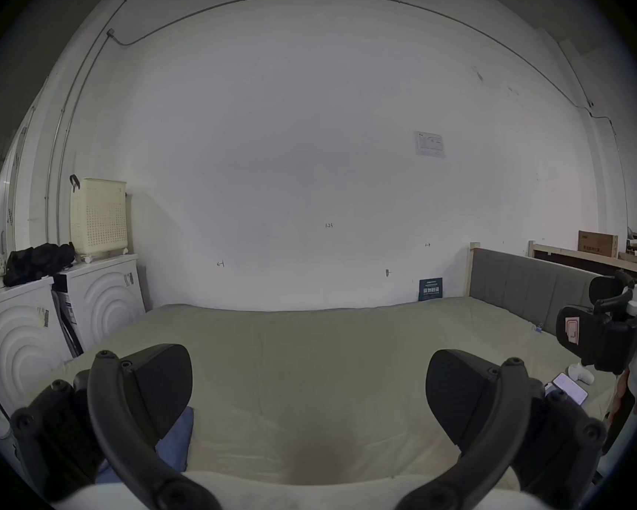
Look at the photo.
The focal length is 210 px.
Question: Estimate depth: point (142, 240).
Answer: about 111.0 cm

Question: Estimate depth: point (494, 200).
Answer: about 114.7 cm

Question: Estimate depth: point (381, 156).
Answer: about 109.3 cm

